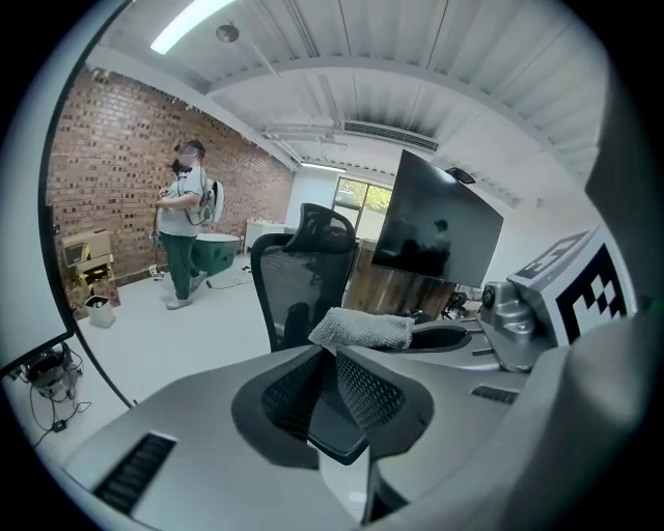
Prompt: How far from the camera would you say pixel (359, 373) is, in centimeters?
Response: about 7.5cm

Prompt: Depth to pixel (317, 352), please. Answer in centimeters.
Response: about 9.4cm

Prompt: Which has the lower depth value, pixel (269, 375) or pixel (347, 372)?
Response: pixel (269, 375)

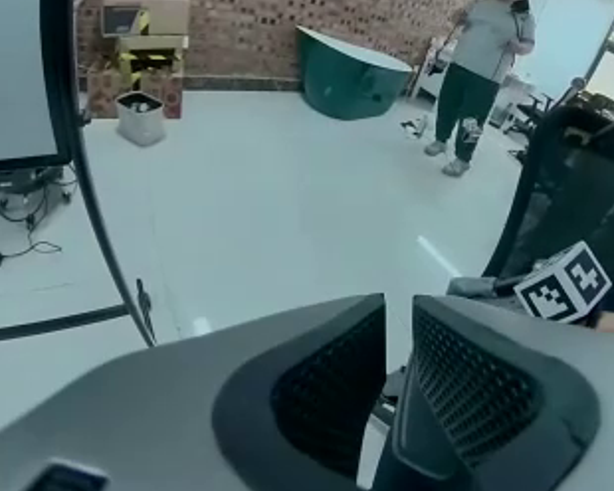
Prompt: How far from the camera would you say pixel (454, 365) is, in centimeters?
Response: about 8.8cm

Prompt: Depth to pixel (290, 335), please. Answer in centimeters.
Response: about 9.1cm

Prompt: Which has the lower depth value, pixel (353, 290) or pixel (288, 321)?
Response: pixel (288, 321)

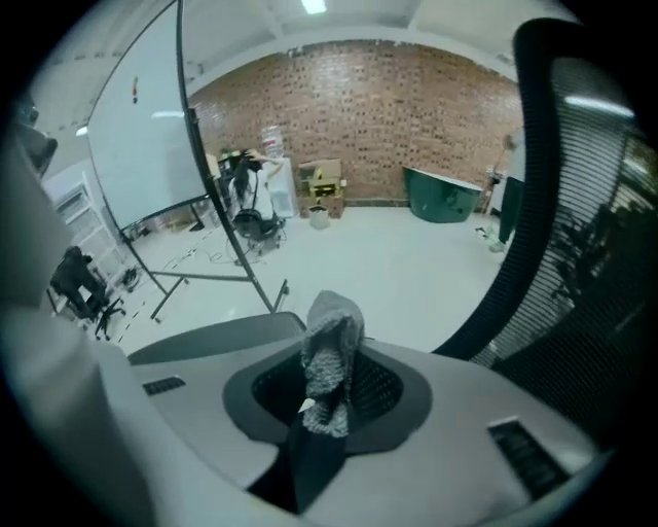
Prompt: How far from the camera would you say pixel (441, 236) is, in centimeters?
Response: about 164.1cm

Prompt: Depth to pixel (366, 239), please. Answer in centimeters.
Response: about 170.6cm

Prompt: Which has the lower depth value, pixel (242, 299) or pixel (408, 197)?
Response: pixel (242, 299)

